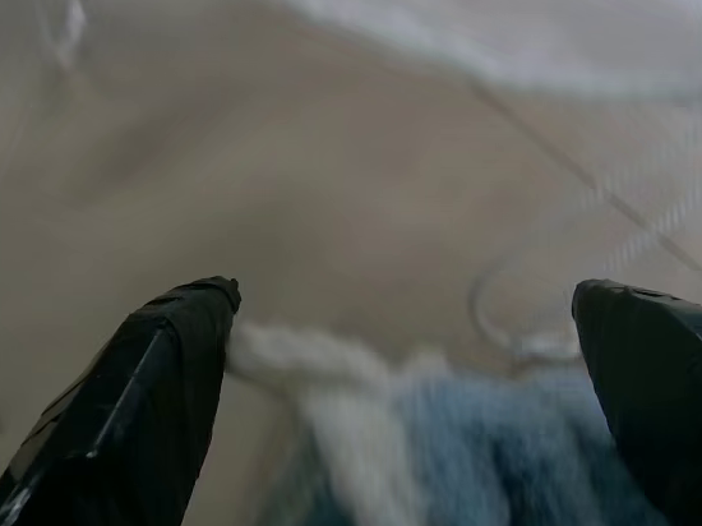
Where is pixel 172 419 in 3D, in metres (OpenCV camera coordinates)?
(-0.024, 0.021, 0.069)

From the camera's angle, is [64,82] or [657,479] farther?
[64,82]

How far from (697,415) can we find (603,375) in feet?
0.081

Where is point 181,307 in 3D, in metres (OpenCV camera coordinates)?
(-0.026, 0.007, 0.078)

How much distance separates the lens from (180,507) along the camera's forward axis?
71 mm

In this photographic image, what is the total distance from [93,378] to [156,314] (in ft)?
0.045

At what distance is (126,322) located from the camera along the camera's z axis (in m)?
0.072

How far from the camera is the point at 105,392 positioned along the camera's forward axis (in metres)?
0.061

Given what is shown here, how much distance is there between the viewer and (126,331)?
70 millimetres

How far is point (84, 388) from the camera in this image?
0.200 feet

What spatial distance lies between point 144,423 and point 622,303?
76 millimetres

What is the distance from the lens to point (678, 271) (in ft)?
0.641

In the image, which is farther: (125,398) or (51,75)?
(51,75)

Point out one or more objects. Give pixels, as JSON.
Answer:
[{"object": "fluffy light-blue towel", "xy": [486, 456]}]

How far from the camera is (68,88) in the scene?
17.6 centimetres

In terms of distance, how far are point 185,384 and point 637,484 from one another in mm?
73

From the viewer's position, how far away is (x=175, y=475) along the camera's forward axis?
0.227ft
